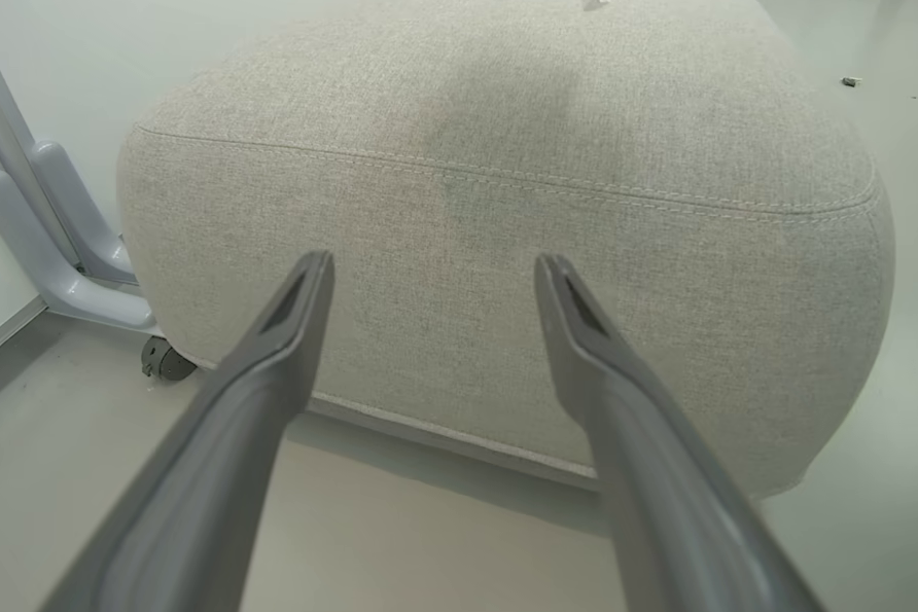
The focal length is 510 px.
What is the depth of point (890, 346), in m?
0.549
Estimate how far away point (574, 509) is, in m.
0.426
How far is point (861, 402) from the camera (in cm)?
49.5
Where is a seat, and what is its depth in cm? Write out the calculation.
Location: (502, 145)
Edges: (120, 157), (893, 244)
Size in pixels = sqrt((893 - 120)**2 + (244 - 157)**2) = 778 px
Physical size ~ 48.7 cm
Depth = focal length * physical size / size in pixels = 510 * 48.7 / 778 = 31.9 cm
